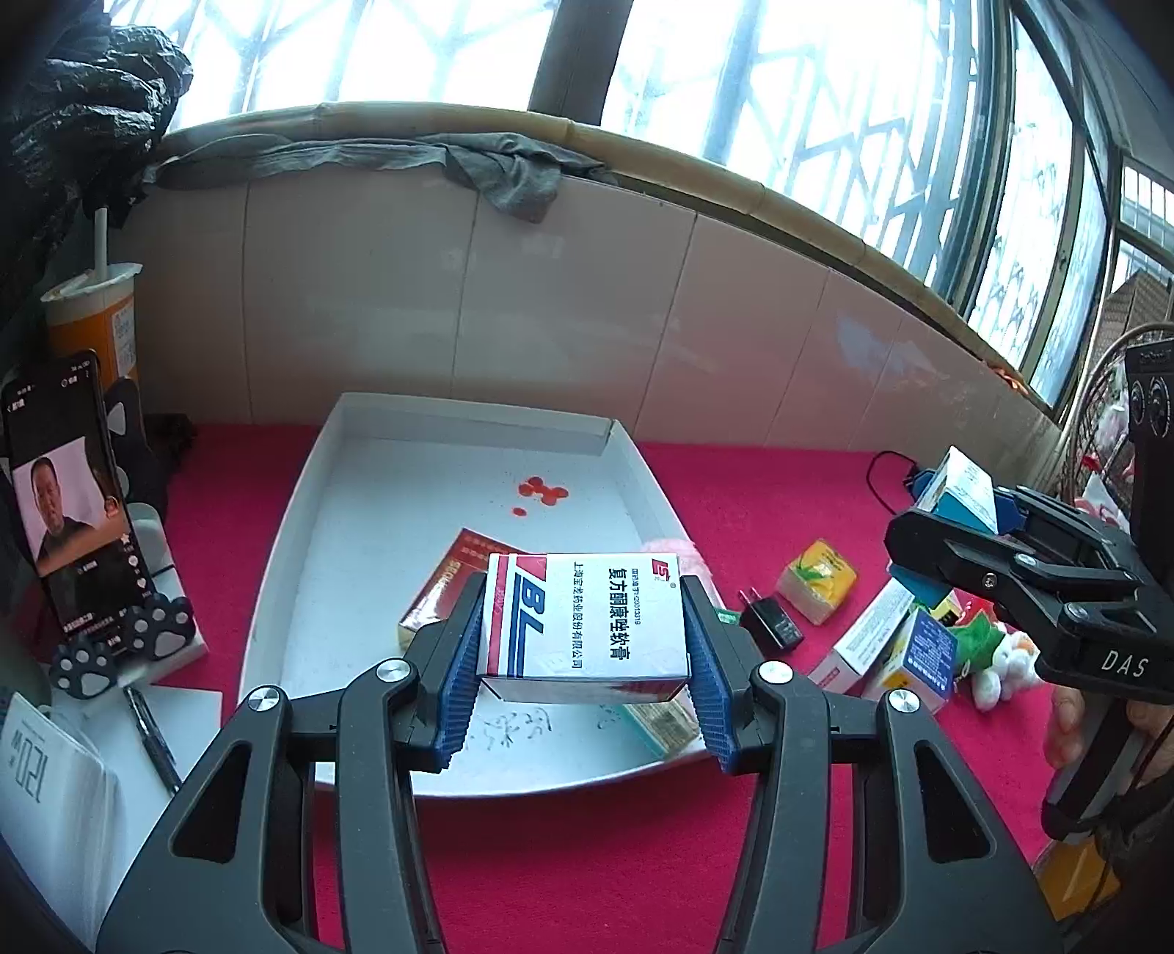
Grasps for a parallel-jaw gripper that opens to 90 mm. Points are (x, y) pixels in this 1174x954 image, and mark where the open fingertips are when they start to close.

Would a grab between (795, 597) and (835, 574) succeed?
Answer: No

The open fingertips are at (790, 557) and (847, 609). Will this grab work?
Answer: Yes

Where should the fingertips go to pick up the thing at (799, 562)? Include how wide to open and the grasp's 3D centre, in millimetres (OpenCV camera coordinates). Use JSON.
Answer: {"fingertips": [[791, 559], [842, 611]], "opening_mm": 67, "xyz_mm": [201, 89, 342]}

